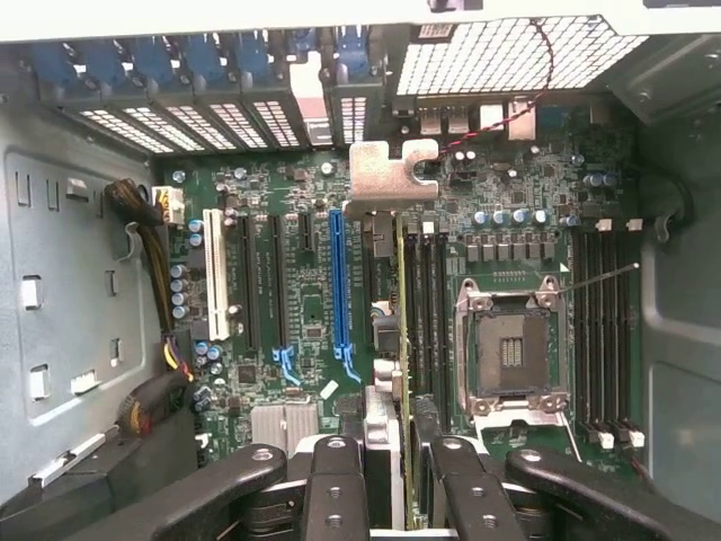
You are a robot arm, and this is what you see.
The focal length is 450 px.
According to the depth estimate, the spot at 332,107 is 218 millimeters from the camera.
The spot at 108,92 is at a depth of 189 millimeters.
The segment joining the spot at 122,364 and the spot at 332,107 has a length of 183 millimeters.
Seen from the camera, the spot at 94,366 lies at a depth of 223 millimeters.
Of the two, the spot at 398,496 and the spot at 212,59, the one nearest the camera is the spot at 398,496.
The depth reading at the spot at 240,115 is 220 millimeters.
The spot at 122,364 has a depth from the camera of 250 millimeters.
